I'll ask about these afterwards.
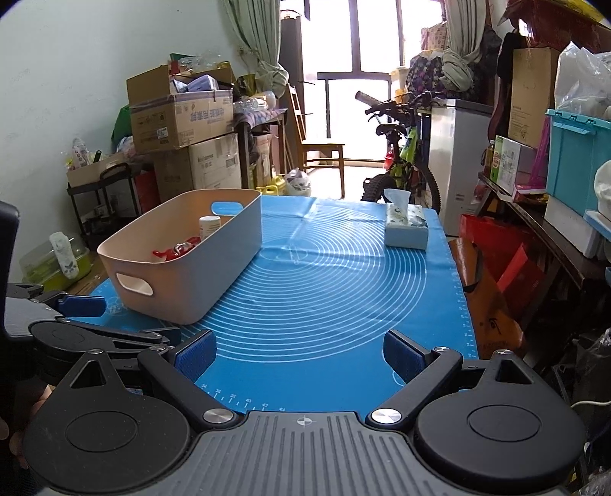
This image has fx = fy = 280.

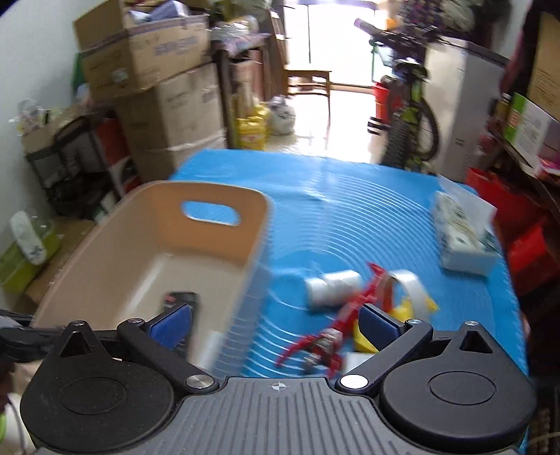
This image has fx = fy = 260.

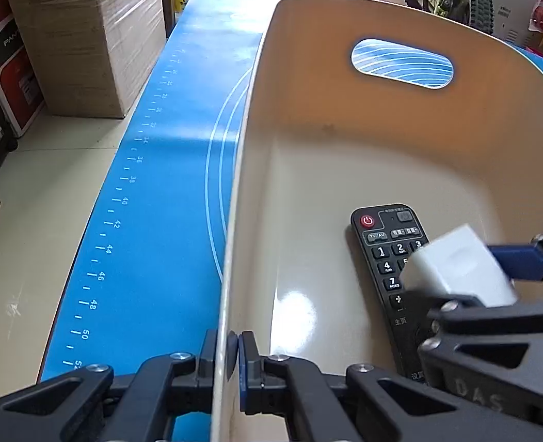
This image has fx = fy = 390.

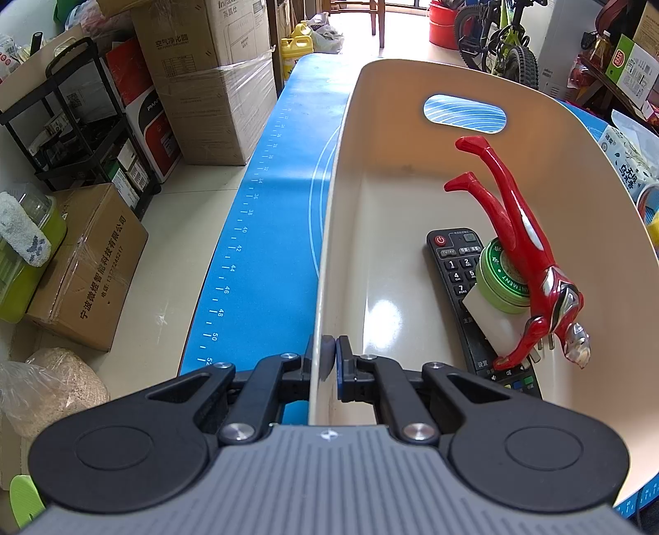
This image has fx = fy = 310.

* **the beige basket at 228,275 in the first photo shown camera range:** 45 cm
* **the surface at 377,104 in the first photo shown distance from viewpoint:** 132 cm
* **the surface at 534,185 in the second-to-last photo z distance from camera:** 22 cm
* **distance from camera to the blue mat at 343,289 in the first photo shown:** 46 cm
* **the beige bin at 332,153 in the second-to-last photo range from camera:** 29 cm
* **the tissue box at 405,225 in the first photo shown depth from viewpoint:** 54 cm
